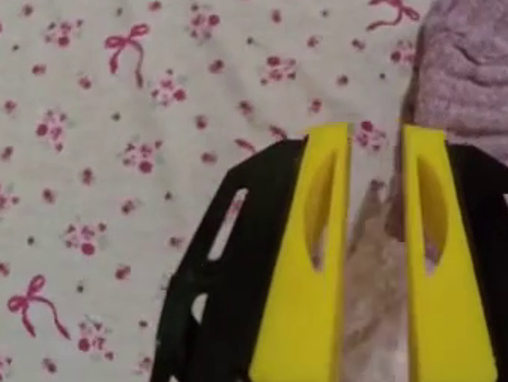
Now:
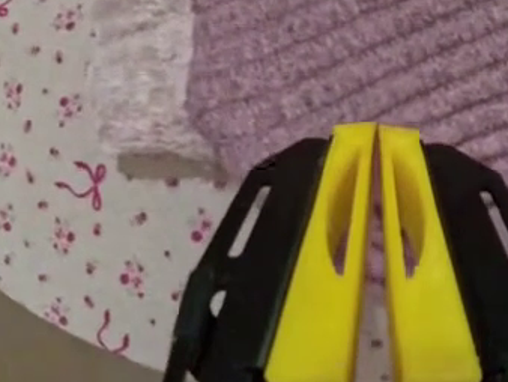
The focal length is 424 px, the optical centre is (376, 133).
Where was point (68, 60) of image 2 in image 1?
out of view
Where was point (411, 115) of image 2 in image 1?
out of view
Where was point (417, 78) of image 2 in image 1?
out of view
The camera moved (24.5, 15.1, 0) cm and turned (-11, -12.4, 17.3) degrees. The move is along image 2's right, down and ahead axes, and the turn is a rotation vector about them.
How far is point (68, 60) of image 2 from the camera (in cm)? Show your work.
Same point in image 1: out of view, so can't triangulate
Estimated depth ≈ 20.0 cm
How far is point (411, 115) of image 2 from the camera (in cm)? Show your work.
Same point in image 1: out of view, so can't triangulate
Estimated depth ≈ 20.7 cm
